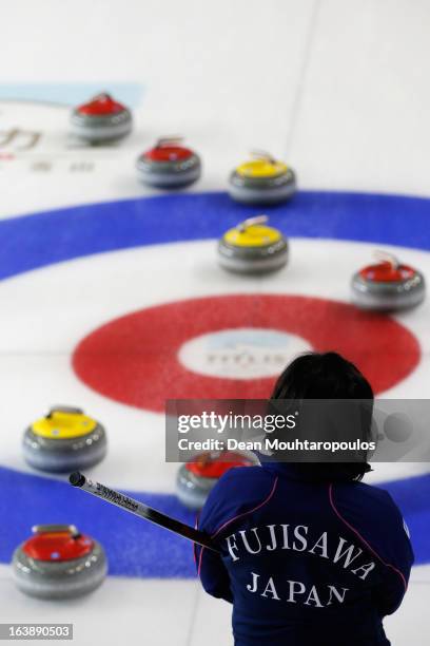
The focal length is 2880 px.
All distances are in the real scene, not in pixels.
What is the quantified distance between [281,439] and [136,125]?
491 inches

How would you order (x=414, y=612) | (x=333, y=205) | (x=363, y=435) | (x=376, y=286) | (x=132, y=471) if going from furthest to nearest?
(x=333, y=205)
(x=376, y=286)
(x=132, y=471)
(x=414, y=612)
(x=363, y=435)

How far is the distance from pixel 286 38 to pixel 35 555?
39.8 ft

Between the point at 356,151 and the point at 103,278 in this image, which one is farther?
the point at 356,151

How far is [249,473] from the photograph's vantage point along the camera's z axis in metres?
5.80

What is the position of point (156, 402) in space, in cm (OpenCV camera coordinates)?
(-23, 32, 1141)

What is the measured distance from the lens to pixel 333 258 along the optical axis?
46.1 feet

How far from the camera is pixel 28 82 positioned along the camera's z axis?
64.4 feet

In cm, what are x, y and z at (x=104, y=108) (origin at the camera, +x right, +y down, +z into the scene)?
(-66, -129, 1728)

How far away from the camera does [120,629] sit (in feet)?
28.5

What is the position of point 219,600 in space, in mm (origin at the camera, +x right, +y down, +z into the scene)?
(15, 856, 8906)

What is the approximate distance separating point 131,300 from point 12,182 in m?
3.04

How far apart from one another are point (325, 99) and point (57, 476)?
845 centimetres

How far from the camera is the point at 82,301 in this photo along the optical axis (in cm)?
1330

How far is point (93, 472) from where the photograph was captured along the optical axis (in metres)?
10.4

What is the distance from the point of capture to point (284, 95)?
18.7m

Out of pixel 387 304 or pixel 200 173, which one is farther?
pixel 200 173

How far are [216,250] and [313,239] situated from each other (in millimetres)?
630

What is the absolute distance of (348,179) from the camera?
1611 cm

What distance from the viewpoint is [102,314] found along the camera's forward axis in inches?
512

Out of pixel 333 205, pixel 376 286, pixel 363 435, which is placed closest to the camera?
pixel 363 435

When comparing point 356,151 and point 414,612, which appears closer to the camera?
point 414,612

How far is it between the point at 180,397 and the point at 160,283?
227cm
